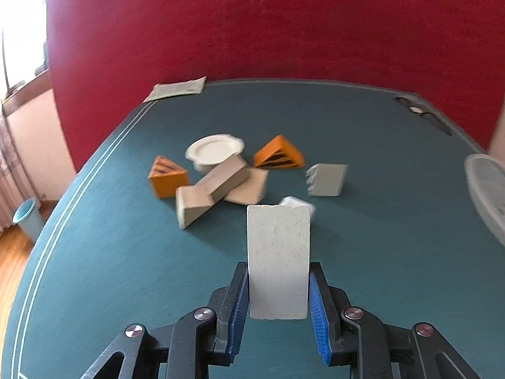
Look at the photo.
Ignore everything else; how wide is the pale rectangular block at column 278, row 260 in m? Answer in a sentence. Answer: The real-world width of the pale rectangular block at column 278, row 260 is close to 0.030 m.
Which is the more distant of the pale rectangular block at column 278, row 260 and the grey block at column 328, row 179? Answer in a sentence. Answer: Of the two, the pale rectangular block at column 278, row 260 and the grey block at column 328, row 179, the farther is the grey block.
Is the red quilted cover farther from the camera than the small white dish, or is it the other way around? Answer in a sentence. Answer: Between the red quilted cover and the small white dish, the more distant from the lens is the red quilted cover.
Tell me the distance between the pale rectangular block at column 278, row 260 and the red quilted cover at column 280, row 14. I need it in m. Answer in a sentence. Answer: The real-world distance between the pale rectangular block at column 278, row 260 and the red quilted cover is approximately 0.612 m.
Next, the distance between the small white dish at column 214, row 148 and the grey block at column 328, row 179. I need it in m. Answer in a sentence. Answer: In the real scene, the small white dish and the grey block at column 328, row 179 are separated by 0.139 m, point to point.
